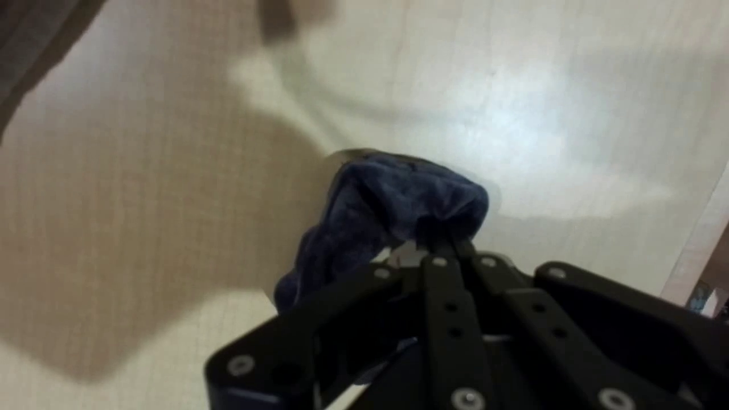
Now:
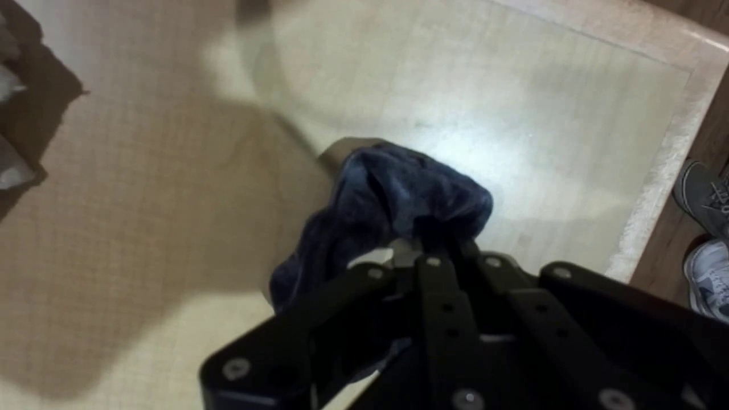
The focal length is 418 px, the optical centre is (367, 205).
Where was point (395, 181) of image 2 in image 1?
moved
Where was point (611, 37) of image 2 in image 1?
out of view
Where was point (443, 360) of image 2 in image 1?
on the gripper
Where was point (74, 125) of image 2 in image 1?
out of view
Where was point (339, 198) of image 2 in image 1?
moved
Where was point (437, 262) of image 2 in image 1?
on the gripper
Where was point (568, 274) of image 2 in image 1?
on the gripper
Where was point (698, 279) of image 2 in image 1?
out of view
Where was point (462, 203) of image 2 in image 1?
moved
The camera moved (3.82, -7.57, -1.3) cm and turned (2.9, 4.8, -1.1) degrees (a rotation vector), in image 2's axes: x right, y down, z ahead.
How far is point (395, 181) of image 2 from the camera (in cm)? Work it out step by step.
Same point in image 1: it moved, so can't triangulate
Depth ≈ 16.1 cm
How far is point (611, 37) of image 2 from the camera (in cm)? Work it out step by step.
Same point in image 1: out of view, so can't triangulate
Depth ≈ 17.8 cm
